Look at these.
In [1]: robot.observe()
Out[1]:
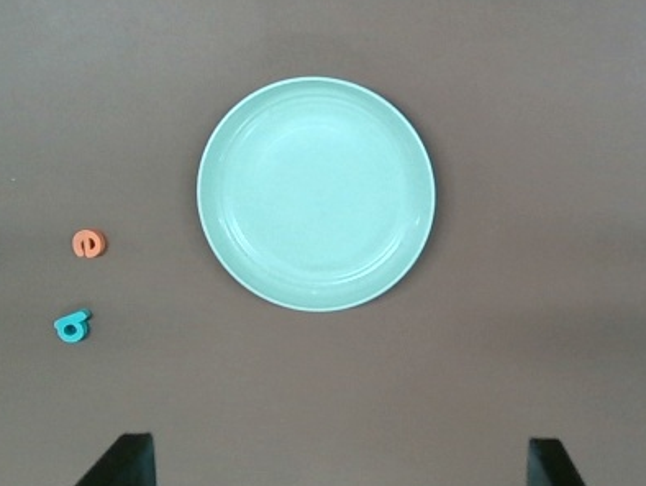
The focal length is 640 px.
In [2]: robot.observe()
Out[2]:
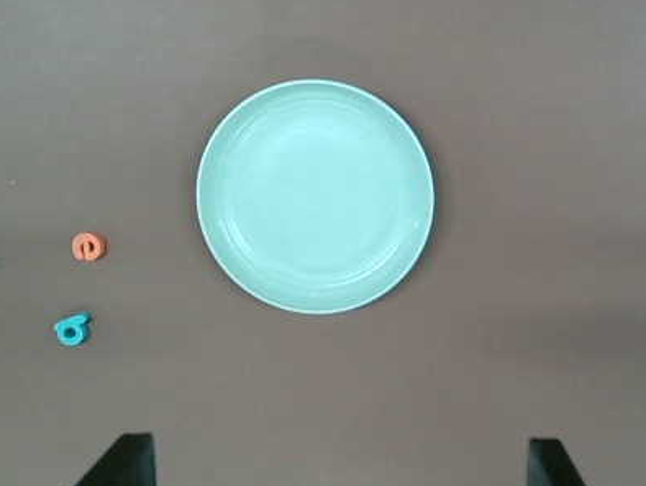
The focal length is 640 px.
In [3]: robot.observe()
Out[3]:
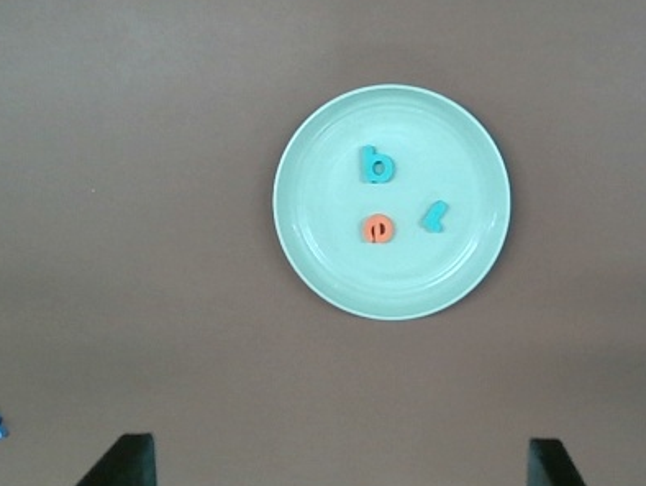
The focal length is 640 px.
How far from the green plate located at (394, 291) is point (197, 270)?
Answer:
180 millimeters
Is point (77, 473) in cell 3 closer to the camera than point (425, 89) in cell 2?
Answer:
No
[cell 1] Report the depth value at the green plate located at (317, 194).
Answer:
551 millimeters
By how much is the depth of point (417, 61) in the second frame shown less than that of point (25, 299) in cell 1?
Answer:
90 millimeters
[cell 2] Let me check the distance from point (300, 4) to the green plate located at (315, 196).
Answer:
160 millimeters
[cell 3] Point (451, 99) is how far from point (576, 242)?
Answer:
164 millimeters
